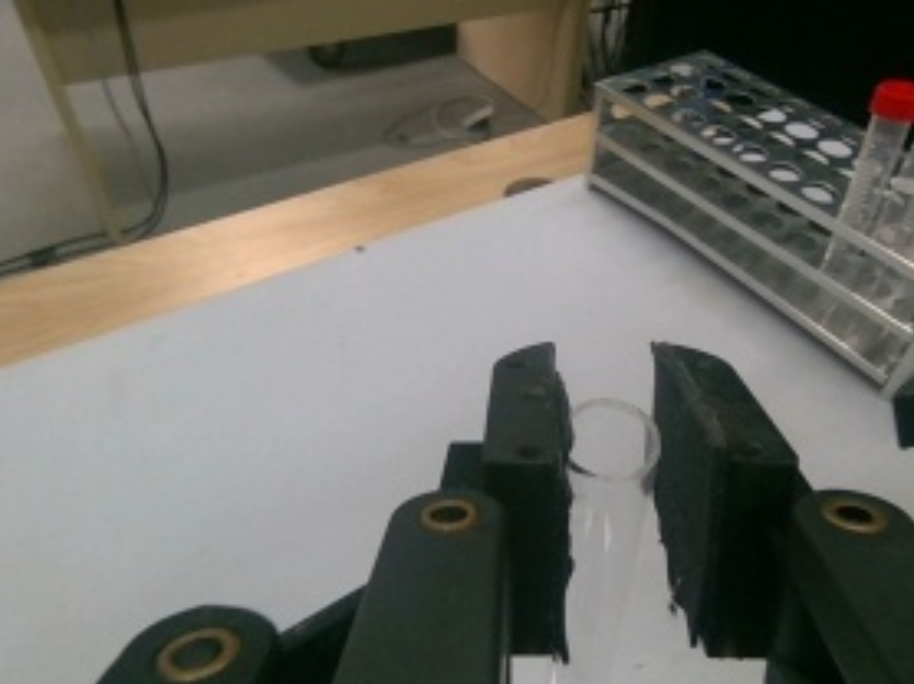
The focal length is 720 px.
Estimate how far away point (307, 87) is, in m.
2.06
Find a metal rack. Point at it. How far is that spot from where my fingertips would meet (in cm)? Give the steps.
Where the fingertips would meet: pixel (595, 407), depth ≈ 11.2 cm
Metal rack: pixel (724, 156), depth ≈ 38.6 cm
Forward = object depth - fingertip depth = 38.6 - 11.2 = 27.4 cm
Right of the fingertips ≈ 9.5 cm
Down from the fingertips ≈ -13.1 cm
Total distance = sqrt(forward^2 + right^2 + down^2) = sqrt(27.4^2 + 9.5^2 + (-13.1)^2) = 31.8 cm
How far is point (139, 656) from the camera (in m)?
0.06
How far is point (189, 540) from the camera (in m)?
0.29
